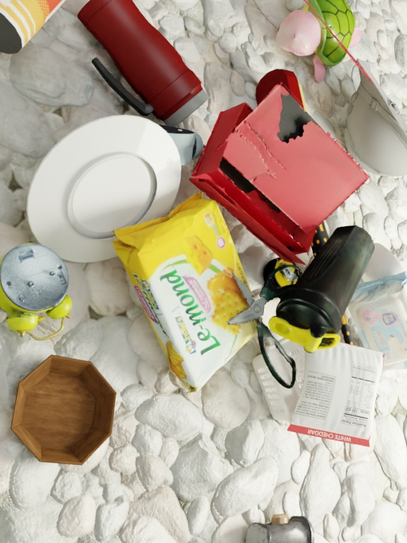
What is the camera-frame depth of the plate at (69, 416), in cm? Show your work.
Opposite edges: (62, 356), (62, 464)
Real span parallel to the image plane ≈ 13.0 cm
Span in the image = 464 − 356 = 108 px
Focal length ≈ 690 px
Depth = focal length × real span / span in the image = 690 × 13.0 / 108 = 83.1 cm
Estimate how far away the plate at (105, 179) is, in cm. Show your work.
Opposite edges: (29, 188), (179, 188)
Real span parallel to the image plane ≈ 18.7 cm
Span in the image = 179 − 29 = 150 px
Depth = focal length × real span / span in the image = 690 × 18.7 / 150 = 86.0 cm
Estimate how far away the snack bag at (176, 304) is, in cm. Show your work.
Opposite edges: (130, 226), (203, 386)
Real span parallel to the image plane ≈ 24.0 cm
Span in the image = √((203 − 130)² + (386 − 226)²) = 176 px
Depth = focal length × real span / span in the image = 690 × 24.0 / 176 = 94.1 cm
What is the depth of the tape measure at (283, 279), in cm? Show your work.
Opposite edges: (277, 258), (277, 297)
Real span parallel to the image plane ≈ 6.3 cm
Span in the image = 297 − 258 = 39 px
Depth = focal length × real span / span in the image = 690 × 6.3 / 39 = 111.5 cm
